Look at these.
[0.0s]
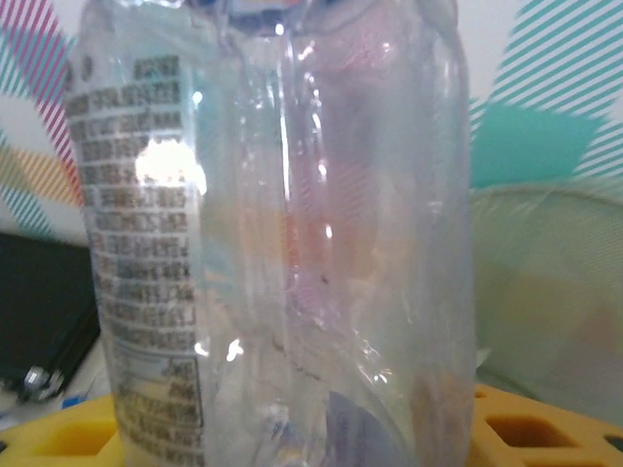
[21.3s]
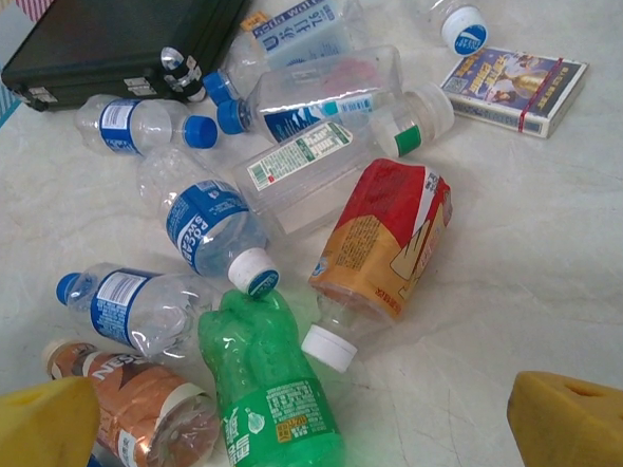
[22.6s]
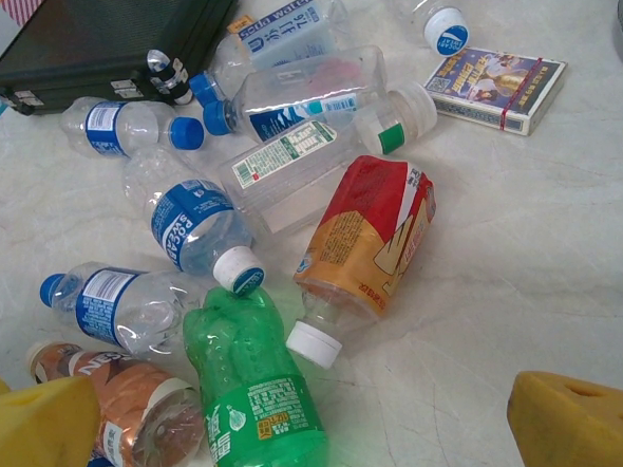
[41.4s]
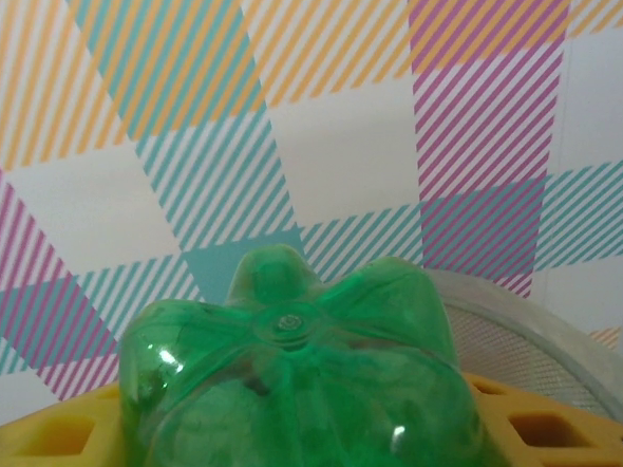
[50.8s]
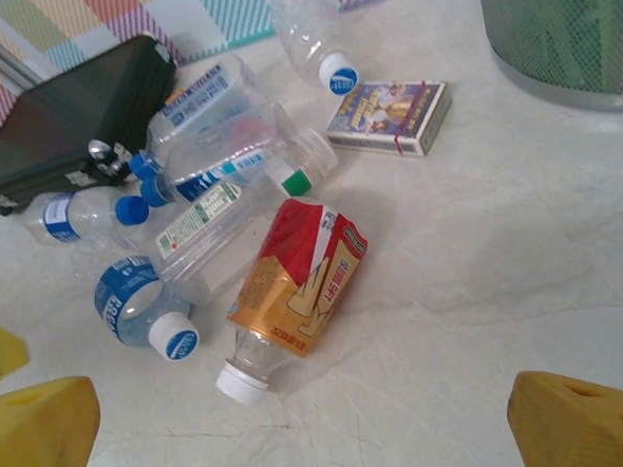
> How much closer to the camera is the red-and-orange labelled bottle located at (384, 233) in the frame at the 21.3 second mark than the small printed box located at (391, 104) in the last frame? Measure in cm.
9.7
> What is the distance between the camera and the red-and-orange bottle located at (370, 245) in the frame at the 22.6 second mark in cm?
23.7
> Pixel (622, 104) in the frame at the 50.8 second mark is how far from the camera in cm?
26.3
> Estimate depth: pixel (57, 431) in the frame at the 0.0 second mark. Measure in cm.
6.4
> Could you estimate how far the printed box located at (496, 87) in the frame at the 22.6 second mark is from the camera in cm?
31.6
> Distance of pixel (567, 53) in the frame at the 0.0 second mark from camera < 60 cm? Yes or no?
yes
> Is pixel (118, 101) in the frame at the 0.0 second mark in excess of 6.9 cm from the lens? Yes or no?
no
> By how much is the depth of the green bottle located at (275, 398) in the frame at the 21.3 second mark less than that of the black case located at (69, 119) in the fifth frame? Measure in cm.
29.0
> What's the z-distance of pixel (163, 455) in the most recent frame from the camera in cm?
29.1
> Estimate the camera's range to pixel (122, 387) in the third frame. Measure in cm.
23.4
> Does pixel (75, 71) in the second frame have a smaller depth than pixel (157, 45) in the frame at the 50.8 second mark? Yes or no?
yes
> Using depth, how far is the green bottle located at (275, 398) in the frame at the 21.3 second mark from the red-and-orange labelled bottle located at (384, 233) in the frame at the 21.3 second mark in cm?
10.8
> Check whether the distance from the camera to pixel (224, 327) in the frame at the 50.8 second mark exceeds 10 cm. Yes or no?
yes
